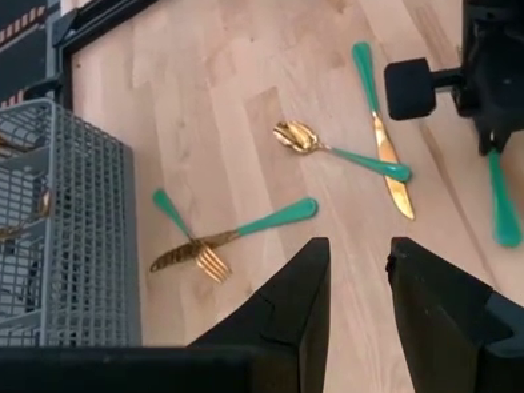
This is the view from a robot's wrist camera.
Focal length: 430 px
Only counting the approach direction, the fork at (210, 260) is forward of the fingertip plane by 13.5 in.
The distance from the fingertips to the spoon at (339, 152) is 14.8 in.
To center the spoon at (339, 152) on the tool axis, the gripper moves 0.3 in right and 2.8 in down.
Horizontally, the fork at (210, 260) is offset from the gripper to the left.
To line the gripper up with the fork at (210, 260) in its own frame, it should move 5.5 in left and 7.6 in down.
